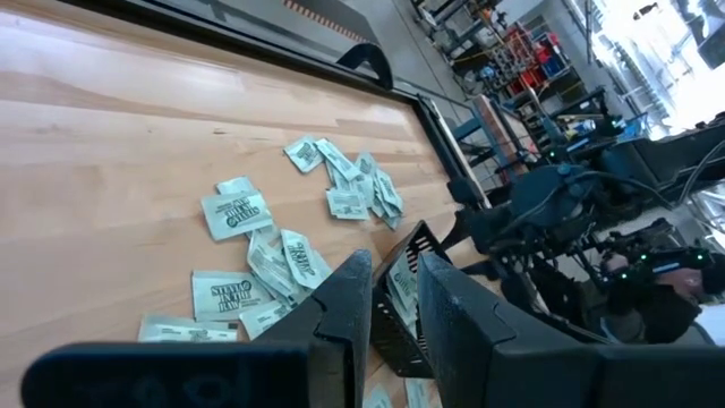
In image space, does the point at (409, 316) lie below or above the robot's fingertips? below
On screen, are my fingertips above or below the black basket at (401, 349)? above
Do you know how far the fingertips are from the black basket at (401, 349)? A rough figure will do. around 0.25 m
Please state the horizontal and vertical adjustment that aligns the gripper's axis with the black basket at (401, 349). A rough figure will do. right by 0.02 m and down by 0.18 m
